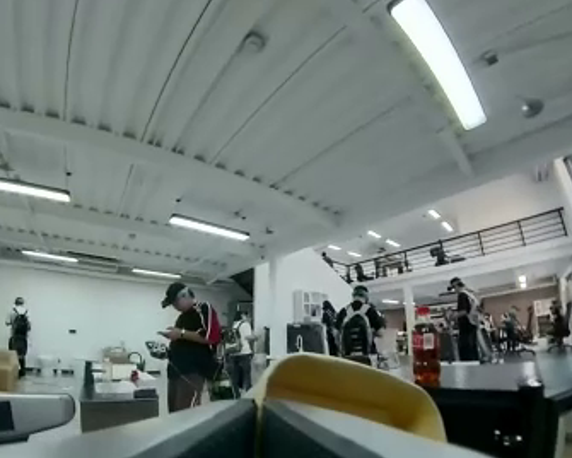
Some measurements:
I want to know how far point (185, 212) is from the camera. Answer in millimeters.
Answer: 3588 millimeters
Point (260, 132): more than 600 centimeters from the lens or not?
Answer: No
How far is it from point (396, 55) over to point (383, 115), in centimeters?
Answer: 61.5 centimeters
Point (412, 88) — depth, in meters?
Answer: 1.793 meters
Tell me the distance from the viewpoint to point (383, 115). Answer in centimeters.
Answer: 216.6 centimeters
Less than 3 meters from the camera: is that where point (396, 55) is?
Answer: Yes
